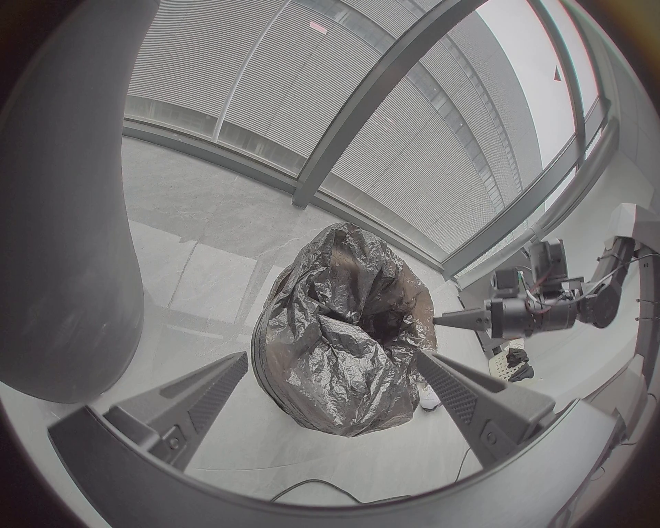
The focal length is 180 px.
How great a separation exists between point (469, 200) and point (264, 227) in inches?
50.77

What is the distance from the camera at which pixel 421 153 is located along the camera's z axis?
2.454 ft

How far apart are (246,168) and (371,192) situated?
0.643 metres

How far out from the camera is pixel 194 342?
27.6 centimetres

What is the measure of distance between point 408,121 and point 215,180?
0.851 m

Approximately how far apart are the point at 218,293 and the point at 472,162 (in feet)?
4.356

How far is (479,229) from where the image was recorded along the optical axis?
1.263 m

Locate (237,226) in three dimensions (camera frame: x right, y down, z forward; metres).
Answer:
(-0.296, -0.119, 0.515)

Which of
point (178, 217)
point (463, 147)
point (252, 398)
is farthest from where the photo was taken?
point (463, 147)

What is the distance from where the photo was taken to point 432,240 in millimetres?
1305

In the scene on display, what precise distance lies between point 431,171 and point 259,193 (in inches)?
34.83

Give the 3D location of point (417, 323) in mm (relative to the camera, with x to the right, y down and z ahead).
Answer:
(141, 98, 269)

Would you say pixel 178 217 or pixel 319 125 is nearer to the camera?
pixel 178 217

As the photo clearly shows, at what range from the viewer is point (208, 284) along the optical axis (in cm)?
36.2

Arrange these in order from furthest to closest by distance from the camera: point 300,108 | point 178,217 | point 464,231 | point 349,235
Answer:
point 464,231 > point 300,108 > point 178,217 > point 349,235

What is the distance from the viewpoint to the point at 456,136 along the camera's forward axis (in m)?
0.664

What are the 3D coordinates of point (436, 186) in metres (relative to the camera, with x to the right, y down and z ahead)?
(0.621, -0.460, 0.907)

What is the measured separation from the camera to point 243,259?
0.461 metres

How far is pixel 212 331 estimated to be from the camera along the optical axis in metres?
0.312

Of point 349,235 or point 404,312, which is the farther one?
point 404,312

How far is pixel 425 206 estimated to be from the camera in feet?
3.373

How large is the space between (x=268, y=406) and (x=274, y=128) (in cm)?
93.7

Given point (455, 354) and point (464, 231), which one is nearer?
point (455, 354)
